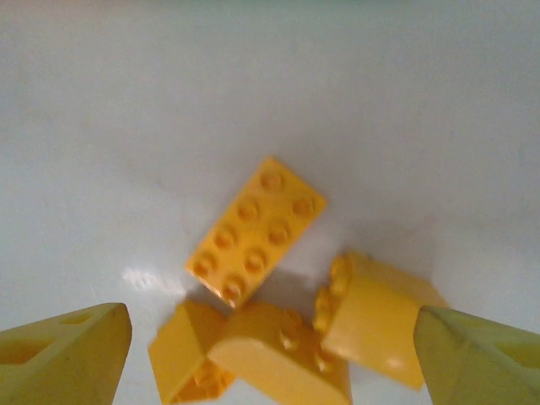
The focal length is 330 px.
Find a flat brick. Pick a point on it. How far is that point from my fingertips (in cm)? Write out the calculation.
Where the fingertips would meet: at (273, 321), depth ≈ 9.4 cm
Flat brick: at (255, 232), depth ≈ 14.0 cm
Ahead = object depth − fingertip depth = 14.0 − 9.4 = 4.6 cm
Right of the fingertips ≈ -0.7 cm
Down from the fingertips ≈ -2.1 cm
Straight-line distance = √(ahead² + right² + down²) = √(4.6² + (-0.7)² + (-2.1)²) = 5.1 cm
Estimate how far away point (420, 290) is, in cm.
12.4
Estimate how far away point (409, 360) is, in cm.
11.5
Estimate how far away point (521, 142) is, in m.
0.128
